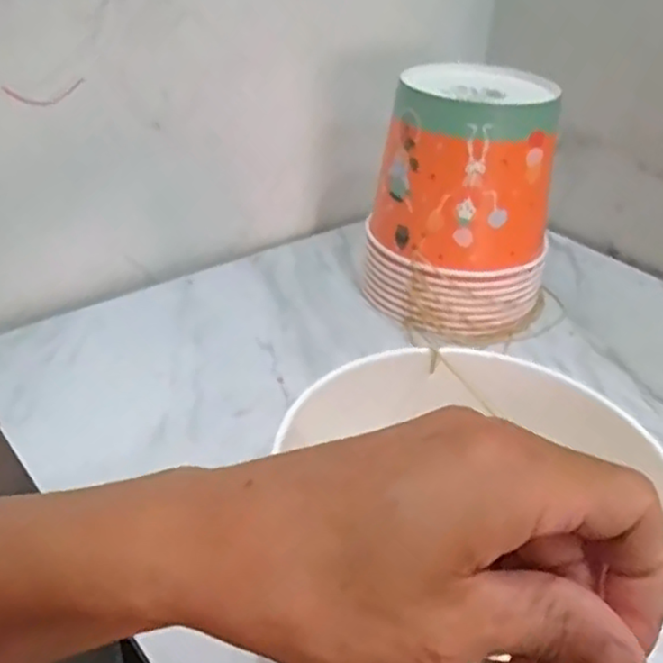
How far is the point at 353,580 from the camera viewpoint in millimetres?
169

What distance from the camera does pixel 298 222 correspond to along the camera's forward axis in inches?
28.98

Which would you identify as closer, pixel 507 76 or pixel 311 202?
pixel 507 76

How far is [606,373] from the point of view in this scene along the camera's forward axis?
1.879 ft

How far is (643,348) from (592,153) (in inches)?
9.33

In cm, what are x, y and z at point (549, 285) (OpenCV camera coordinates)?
(21.3, -4.5, 68.1)

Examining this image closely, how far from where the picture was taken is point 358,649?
0.557 ft

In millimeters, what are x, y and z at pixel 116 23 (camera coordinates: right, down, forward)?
(-162, -232, 524)

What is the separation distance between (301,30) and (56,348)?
1.163 feet

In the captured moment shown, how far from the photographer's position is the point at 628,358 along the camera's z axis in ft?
1.94

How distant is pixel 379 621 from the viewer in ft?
0.56

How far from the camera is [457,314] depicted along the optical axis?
58.7 centimetres

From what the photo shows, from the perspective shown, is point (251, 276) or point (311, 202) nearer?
point (251, 276)

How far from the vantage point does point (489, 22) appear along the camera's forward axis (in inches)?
30.25

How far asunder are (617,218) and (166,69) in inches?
18.65

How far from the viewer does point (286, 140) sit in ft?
2.24

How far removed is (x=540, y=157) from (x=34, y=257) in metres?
0.42

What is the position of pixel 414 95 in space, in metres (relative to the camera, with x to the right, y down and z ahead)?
(0.064, -0.182, 0.536)

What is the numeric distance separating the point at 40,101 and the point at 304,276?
0.877ft

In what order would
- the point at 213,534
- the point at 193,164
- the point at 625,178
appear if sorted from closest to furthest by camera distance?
the point at 213,534 < the point at 193,164 < the point at 625,178

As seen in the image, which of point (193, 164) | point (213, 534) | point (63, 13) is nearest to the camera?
point (213, 534)

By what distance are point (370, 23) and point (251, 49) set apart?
135 mm

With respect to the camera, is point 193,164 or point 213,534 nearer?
point 213,534
